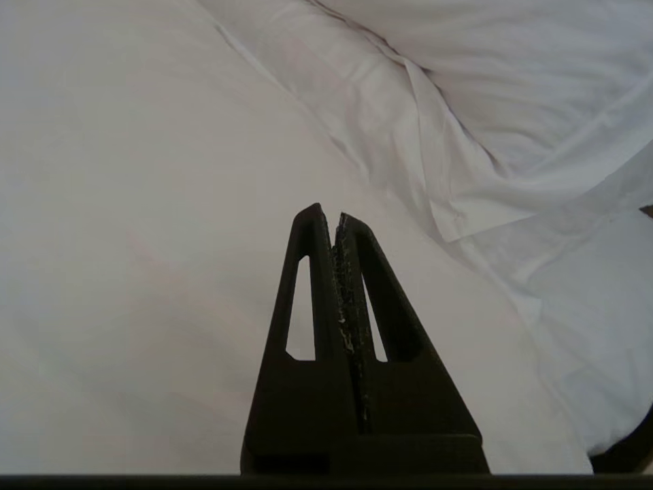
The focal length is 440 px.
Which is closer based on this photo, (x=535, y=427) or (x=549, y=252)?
(x=535, y=427)

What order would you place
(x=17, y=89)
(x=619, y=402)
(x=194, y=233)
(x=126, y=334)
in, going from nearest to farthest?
1. (x=126, y=334)
2. (x=194, y=233)
3. (x=17, y=89)
4. (x=619, y=402)

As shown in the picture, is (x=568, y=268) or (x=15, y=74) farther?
(x=568, y=268)

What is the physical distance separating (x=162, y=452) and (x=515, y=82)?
354mm

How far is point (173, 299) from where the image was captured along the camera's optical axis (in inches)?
8.75

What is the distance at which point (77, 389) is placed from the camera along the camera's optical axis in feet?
0.621

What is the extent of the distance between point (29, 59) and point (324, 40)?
0.940ft

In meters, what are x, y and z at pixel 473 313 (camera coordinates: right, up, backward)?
(0.083, -0.039, -0.255)

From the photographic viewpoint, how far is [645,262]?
45.3 cm

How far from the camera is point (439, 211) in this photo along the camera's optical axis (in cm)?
36.6

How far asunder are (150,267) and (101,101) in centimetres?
16.1

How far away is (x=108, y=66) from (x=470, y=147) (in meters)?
0.304

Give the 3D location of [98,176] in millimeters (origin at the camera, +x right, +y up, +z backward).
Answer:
(-141, 42, -265)

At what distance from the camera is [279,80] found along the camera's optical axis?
46.8 centimetres

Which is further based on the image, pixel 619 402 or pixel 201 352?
pixel 619 402

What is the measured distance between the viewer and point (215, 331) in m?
0.216

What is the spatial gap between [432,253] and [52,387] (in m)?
0.210

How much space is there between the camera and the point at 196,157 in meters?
0.289

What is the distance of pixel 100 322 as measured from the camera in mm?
208

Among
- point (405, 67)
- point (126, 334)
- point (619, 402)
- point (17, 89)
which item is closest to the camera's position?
point (126, 334)

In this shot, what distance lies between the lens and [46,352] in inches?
7.71

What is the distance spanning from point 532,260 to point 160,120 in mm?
311

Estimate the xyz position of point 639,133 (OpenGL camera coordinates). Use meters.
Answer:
(0.247, 0.088, -0.362)
